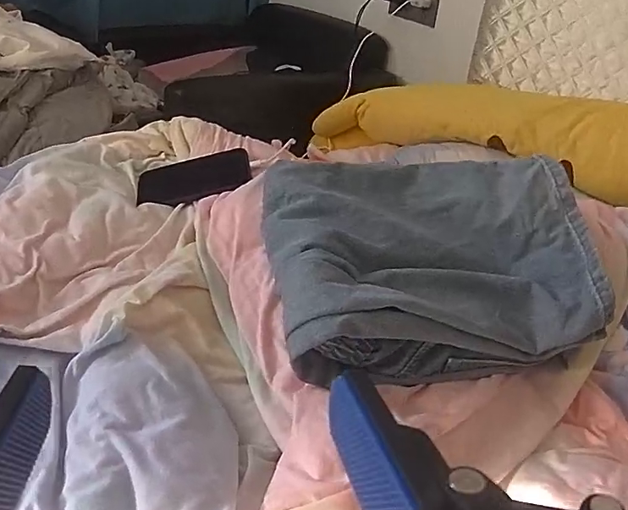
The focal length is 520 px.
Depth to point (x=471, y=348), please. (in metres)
0.419
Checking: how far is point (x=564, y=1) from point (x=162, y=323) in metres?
1.045
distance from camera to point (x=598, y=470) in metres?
0.379
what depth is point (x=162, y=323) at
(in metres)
0.453
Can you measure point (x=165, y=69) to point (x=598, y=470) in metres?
1.441
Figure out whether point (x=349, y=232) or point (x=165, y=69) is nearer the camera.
point (x=349, y=232)
